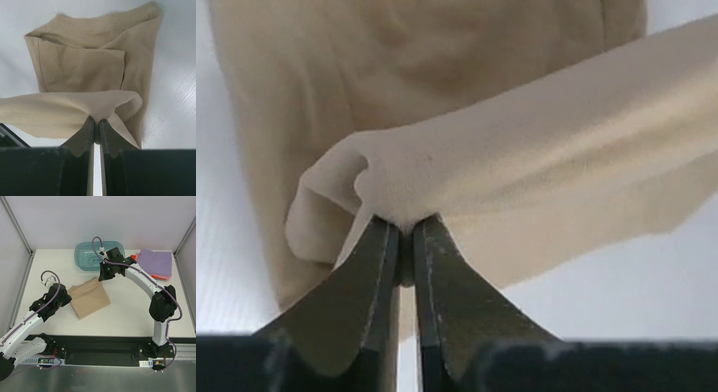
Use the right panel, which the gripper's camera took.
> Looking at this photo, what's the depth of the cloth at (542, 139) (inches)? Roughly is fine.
6 inches.
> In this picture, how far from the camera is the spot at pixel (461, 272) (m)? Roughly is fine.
0.10 metres.
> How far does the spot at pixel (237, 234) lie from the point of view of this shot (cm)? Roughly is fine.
28 centimetres.
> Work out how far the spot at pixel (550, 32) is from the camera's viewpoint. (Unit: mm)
323 millimetres.
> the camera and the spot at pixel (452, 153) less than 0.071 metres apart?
No.
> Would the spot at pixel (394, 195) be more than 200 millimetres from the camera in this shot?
No.
